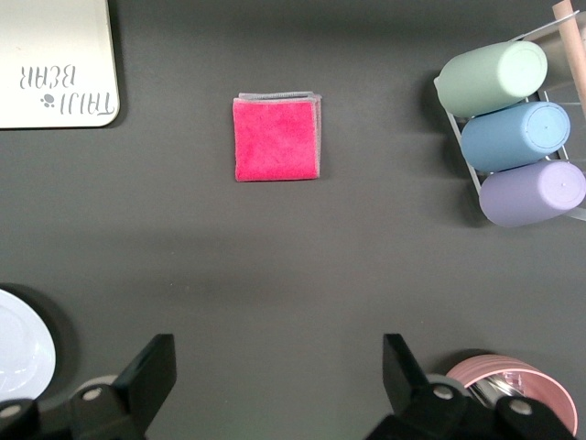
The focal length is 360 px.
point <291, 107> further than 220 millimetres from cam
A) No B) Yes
B) Yes
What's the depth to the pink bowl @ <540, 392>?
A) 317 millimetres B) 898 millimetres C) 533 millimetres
C) 533 millimetres
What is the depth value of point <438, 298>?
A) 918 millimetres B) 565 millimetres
B) 565 millimetres
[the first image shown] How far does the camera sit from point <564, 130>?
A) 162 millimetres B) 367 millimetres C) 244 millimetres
B) 367 millimetres
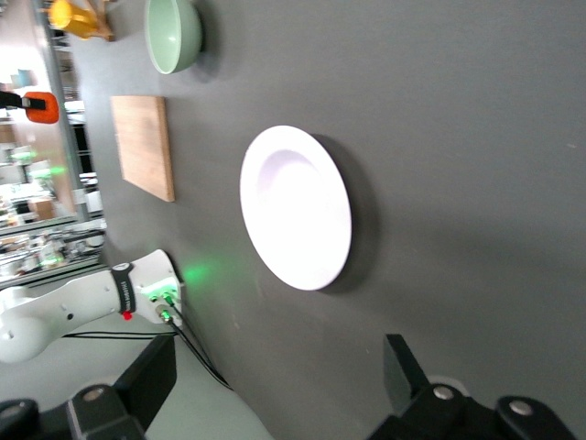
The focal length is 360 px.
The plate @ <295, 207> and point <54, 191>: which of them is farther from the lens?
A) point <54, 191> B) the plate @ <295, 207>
A) point <54, 191>
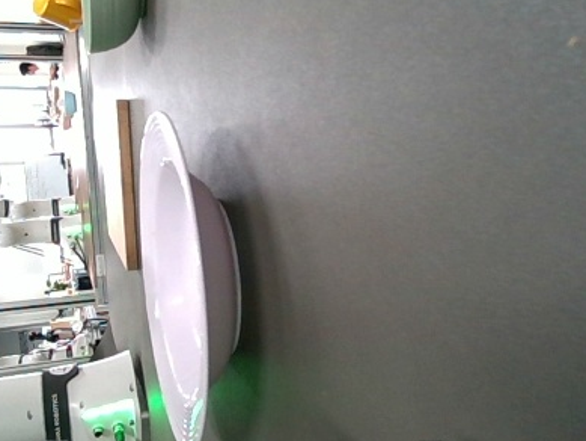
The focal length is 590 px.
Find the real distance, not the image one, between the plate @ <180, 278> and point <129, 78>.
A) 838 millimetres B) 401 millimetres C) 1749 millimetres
B) 401 millimetres
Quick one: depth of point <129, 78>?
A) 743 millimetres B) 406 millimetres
A) 743 millimetres
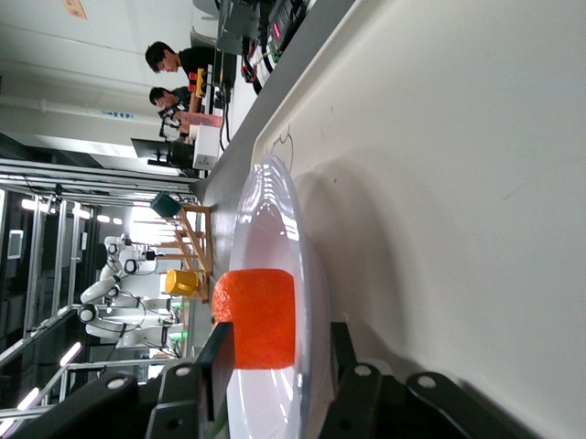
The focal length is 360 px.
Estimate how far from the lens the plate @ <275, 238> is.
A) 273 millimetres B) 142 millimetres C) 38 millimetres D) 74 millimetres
A) 273 millimetres
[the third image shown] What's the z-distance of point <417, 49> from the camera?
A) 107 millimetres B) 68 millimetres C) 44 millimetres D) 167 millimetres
D) 167 millimetres
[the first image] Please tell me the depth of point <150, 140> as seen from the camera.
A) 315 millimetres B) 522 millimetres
B) 522 millimetres
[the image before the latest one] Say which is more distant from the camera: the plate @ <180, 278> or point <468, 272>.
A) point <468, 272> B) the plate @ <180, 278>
B) the plate @ <180, 278>
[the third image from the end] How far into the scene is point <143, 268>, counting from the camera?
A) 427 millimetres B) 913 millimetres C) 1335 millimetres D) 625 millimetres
B) 913 millimetres
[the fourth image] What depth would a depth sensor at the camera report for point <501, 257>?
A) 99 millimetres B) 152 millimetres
A) 99 millimetres
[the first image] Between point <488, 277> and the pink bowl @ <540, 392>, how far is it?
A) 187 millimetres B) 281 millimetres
A) 187 millimetres
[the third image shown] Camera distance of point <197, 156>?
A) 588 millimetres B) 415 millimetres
B) 415 millimetres
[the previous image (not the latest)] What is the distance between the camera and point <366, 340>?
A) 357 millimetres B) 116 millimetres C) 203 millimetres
C) 203 millimetres
